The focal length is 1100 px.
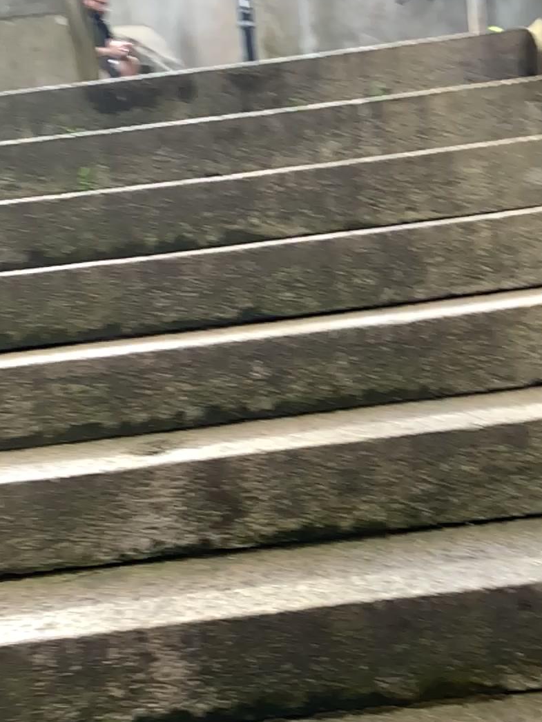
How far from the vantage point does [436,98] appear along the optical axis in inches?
117

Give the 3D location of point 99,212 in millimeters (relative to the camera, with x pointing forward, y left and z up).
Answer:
(2694, 416, 359)

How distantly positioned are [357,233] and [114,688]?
1.27 m

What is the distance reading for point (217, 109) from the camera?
3205 mm

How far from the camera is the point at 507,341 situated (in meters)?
2.12

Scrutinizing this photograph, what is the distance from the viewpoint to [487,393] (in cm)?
207

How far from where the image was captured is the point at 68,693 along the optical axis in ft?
4.93

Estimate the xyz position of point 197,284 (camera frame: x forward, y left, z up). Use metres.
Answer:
(2.39, 0.16, 0.16)

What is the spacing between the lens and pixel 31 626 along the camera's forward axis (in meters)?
1.54

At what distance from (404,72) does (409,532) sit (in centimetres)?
183

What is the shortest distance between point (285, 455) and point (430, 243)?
82 centimetres

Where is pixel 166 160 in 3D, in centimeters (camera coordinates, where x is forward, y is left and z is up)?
(292, 27, 52)

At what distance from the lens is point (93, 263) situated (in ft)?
8.12

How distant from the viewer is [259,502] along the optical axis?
180cm

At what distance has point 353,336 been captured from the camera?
2.12 m
